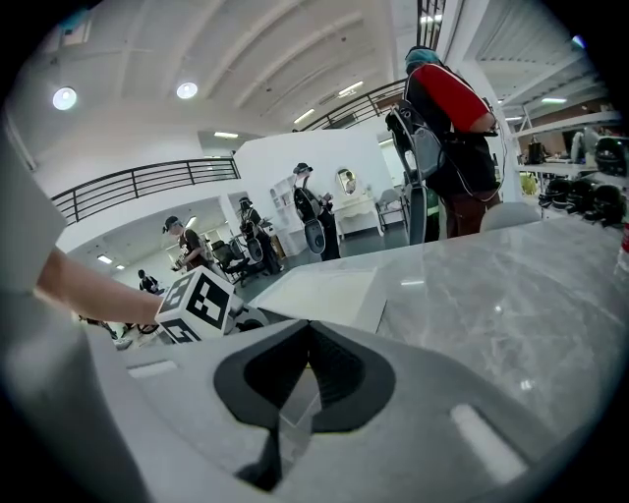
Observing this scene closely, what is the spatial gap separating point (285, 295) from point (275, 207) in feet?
13.090

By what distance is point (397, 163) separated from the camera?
3.732 m

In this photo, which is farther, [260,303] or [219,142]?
[219,142]

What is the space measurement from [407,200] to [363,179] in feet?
3.364

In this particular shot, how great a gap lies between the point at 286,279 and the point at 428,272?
35.6cm

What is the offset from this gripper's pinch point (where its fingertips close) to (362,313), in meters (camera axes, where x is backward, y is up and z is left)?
(-0.075, -0.033, -0.073)

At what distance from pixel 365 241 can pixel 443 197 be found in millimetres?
2319

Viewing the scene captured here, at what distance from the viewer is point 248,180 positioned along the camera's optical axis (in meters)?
4.071

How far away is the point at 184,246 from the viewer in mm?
1535

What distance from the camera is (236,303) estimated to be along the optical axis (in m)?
0.191

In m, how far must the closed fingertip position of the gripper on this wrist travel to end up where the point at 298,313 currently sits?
0.152

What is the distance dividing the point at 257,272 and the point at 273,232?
122.5 centimetres

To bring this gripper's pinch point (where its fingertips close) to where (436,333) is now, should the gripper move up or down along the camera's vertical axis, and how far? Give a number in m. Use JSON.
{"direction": "down", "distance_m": 0.074}

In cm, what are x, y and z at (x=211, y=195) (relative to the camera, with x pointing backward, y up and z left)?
(-357.0, 150.1, 280.6)

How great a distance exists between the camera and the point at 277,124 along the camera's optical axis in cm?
580.9

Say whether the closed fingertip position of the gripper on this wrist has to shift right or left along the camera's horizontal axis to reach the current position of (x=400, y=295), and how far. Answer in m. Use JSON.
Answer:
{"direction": "right", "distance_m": 0.192}

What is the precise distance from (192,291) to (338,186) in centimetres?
343.0

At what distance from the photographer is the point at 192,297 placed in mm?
133

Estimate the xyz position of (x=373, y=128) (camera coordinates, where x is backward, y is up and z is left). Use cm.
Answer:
(-316.7, 322.3, -164.9)

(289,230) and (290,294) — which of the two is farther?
(289,230)

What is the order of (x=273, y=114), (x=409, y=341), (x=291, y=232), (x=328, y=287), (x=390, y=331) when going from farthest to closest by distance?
(x=273, y=114) > (x=291, y=232) > (x=328, y=287) > (x=390, y=331) > (x=409, y=341)

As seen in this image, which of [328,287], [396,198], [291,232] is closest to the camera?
[328,287]

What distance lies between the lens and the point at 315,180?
10.924 ft

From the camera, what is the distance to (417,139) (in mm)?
492

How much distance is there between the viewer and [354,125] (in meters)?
3.573

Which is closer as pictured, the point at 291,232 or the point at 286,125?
the point at 291,232

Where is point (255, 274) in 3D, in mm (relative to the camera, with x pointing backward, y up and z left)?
(-3412, -625, 1373)
